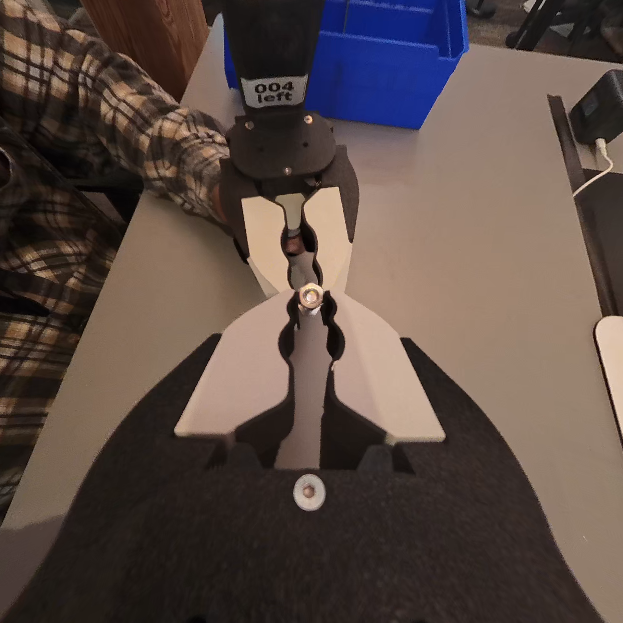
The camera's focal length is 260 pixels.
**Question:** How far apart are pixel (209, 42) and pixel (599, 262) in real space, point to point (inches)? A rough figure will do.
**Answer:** Roughly 26 inches.

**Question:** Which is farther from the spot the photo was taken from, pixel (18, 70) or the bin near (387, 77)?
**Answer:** The bin near (387, 77).

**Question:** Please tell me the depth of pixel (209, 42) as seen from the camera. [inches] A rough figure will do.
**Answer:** Roughly 17 inches.

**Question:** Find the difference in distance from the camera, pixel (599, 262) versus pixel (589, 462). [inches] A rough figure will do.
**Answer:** Roughly 3 inches.

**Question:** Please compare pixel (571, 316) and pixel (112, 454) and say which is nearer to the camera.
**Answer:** Pixel (112, 454).

